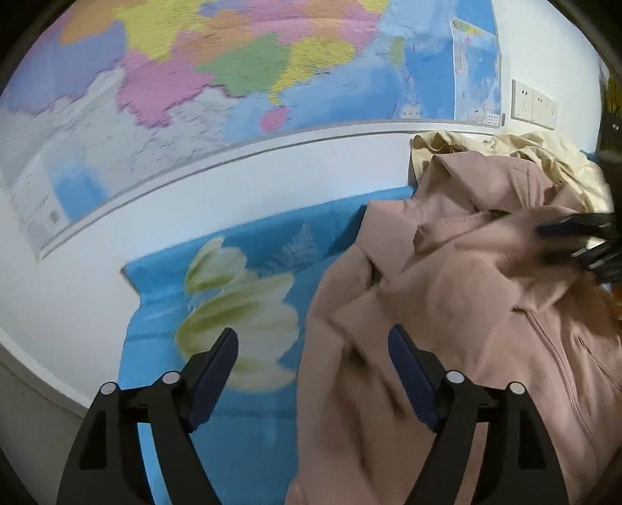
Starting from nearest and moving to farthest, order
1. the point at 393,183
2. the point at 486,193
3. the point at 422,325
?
the point at 422,325
the point at 486,193
the point at 393,183

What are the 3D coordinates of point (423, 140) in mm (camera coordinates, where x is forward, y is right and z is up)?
(293, 165, 182)

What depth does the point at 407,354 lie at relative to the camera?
0.287ft

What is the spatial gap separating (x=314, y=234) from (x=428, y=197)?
0.182 m

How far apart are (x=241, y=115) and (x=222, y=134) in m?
0.034

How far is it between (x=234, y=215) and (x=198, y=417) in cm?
28.7

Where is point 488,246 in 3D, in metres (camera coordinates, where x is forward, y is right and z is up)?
(0.212, 0.196, 0.018)

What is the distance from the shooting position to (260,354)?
0.735ft

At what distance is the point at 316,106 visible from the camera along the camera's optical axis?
10.02 inches

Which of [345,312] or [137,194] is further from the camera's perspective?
[137,194]

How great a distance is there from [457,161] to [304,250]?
26.1 centimetres

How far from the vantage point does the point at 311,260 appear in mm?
356

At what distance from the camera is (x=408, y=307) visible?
0.196 metres

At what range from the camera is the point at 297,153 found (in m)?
0.282

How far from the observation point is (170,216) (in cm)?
28.8

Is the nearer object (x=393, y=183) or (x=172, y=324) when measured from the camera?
(x=172, y=324)

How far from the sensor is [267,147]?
26.8 cm

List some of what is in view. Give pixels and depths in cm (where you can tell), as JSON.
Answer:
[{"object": "blue flowered cloth", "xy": [240, 279]}, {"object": "dusty-pink zip jacket", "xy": [458, 310]}, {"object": "wall map", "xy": [233, 66], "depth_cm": 19.2}, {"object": "cream garment", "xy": [544, 162]}]
